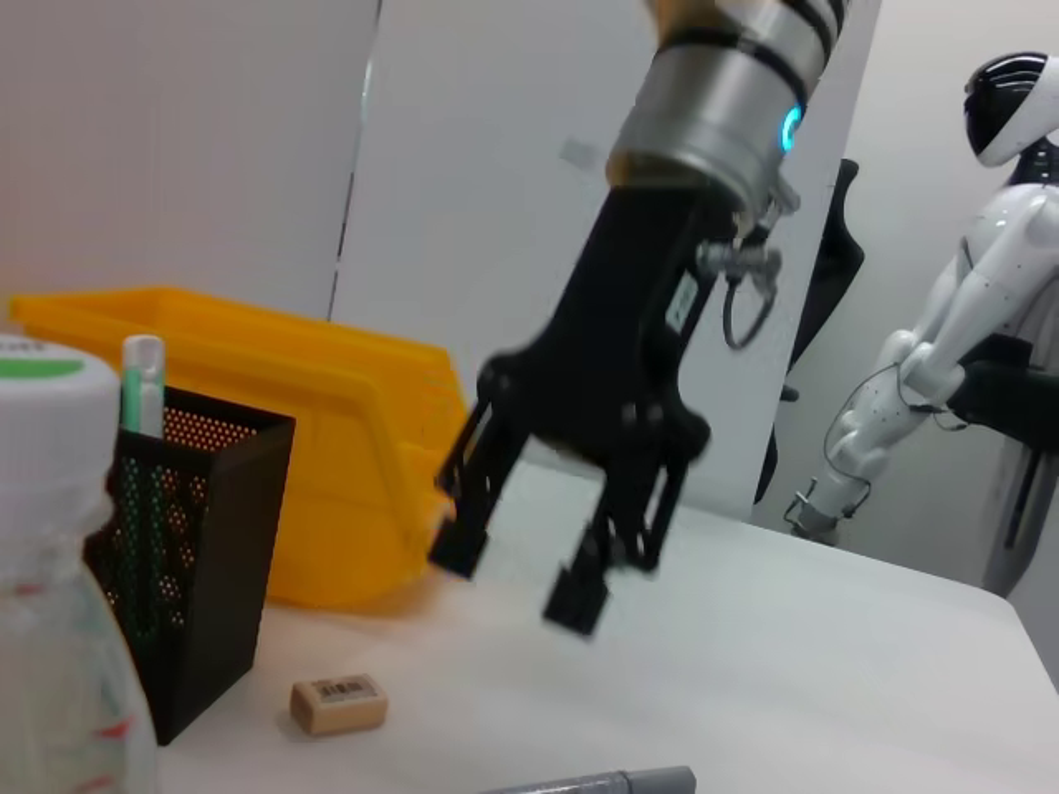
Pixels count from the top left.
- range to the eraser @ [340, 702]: 0.386 m
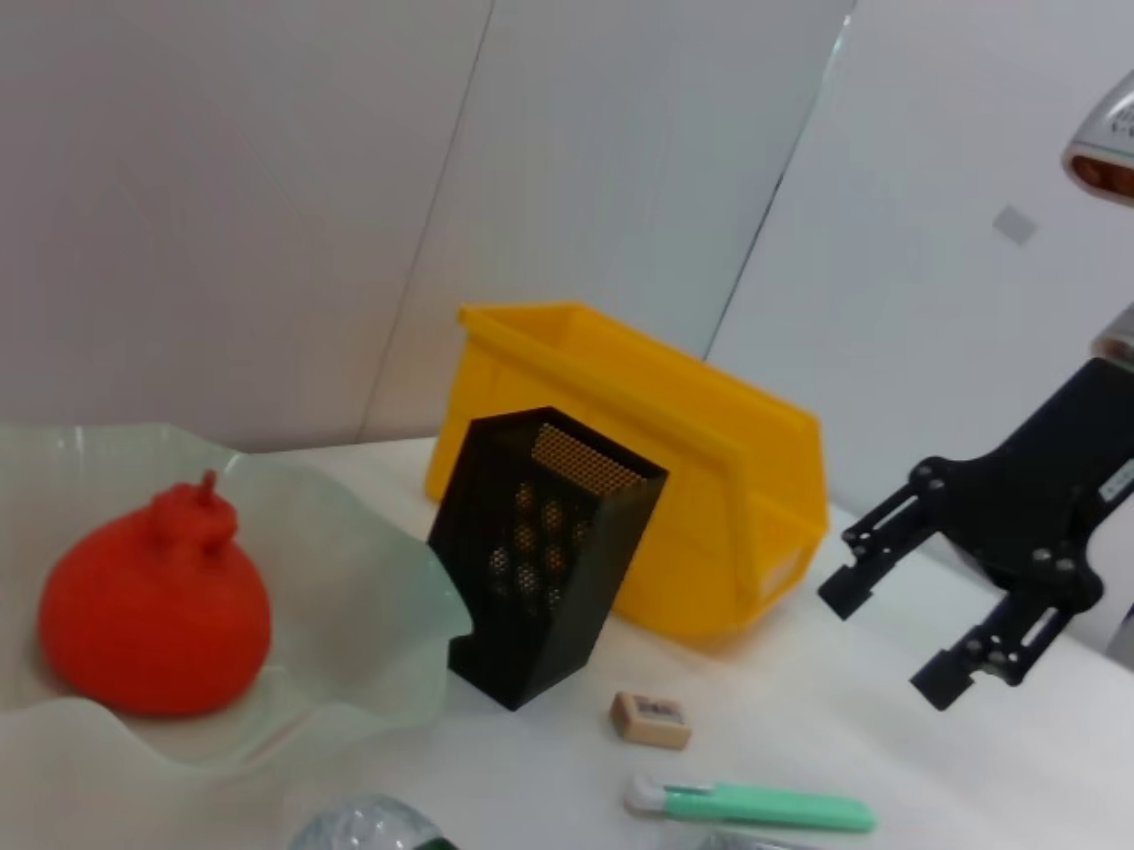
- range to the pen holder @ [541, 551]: 0.460 m
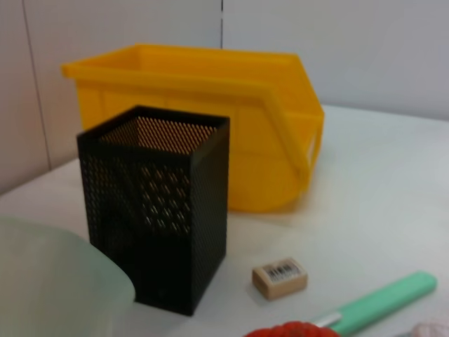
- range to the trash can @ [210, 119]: 0.286 m
